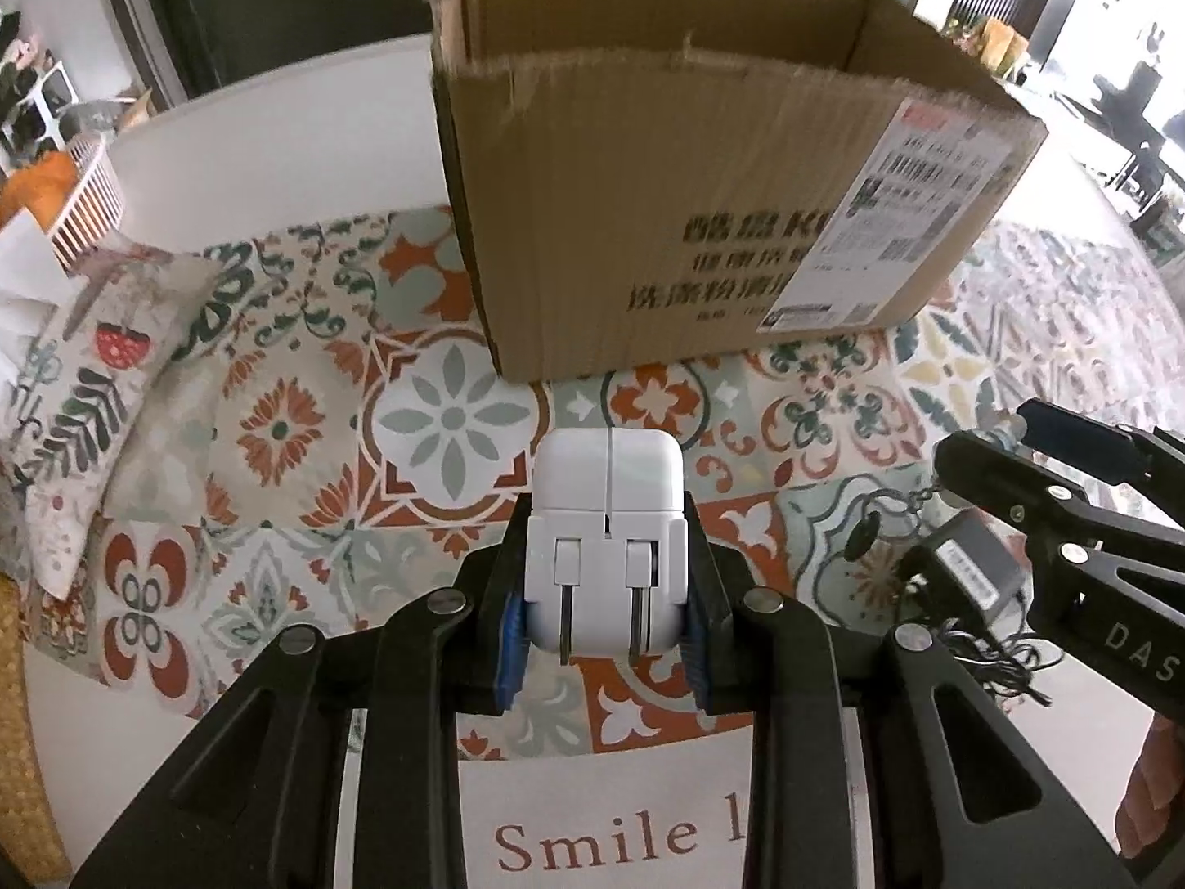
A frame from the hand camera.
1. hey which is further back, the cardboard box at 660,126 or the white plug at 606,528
the cardboard box
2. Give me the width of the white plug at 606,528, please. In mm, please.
28 mm
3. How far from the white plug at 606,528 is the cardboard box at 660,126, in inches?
3.9 in
